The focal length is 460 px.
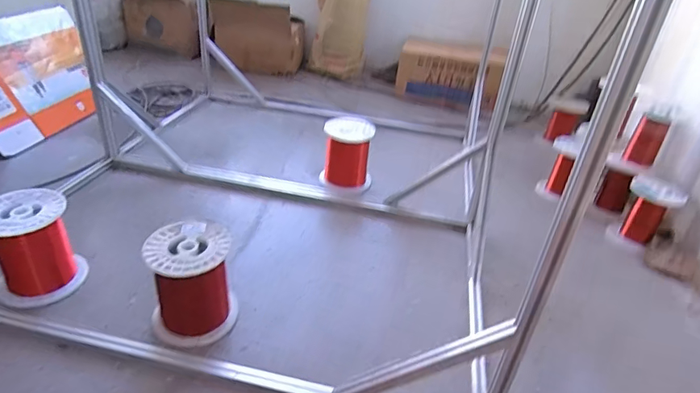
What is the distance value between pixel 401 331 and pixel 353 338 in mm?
130

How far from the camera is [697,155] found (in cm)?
158.9

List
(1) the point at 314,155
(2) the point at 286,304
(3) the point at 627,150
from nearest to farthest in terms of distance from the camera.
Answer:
(2) the point at 286,304 < (3) the point at 627,150 < (1) the point at 314,155

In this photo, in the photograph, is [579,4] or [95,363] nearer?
[95,363]

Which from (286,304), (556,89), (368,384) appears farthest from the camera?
(556,89)

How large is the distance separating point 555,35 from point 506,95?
1090 mm

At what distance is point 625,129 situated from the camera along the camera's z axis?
5.614 ft

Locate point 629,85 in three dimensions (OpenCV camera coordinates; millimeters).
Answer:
(350, -139, 570)

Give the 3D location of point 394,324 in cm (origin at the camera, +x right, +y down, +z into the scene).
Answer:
(12.2, 35.1, 124.4)

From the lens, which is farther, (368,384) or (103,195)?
(103,195)

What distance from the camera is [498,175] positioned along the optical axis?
2.498 m

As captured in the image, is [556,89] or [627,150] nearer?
[627,150]

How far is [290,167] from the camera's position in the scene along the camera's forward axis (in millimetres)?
1907

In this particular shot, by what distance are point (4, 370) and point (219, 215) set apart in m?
0.705

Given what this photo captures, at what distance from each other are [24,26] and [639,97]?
8.360ft

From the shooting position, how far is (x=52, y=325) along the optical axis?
1122 millimetres

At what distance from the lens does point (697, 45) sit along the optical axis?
1.660 meters

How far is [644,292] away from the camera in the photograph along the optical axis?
4.679 feet

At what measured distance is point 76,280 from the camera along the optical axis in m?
1.238

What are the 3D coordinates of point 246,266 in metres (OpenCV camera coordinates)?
(-0.306, 0.206, 1.342)

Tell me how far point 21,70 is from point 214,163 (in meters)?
0.882

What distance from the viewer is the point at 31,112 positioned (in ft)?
6.012

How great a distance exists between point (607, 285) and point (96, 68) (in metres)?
1.880
